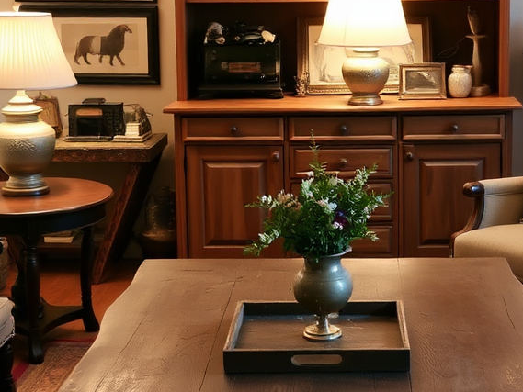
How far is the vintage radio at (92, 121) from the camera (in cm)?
569.1
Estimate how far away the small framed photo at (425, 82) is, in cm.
555.9
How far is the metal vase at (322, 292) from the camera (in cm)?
303.5
